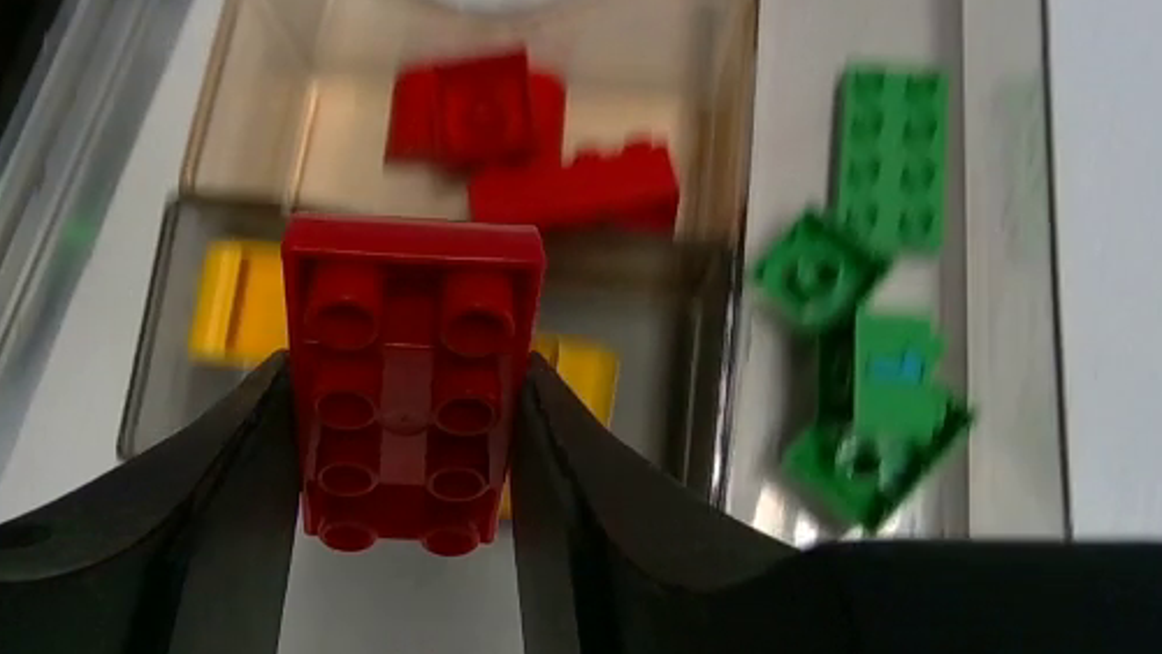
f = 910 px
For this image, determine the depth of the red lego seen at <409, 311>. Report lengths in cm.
12.0
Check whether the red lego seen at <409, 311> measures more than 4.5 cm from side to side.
No
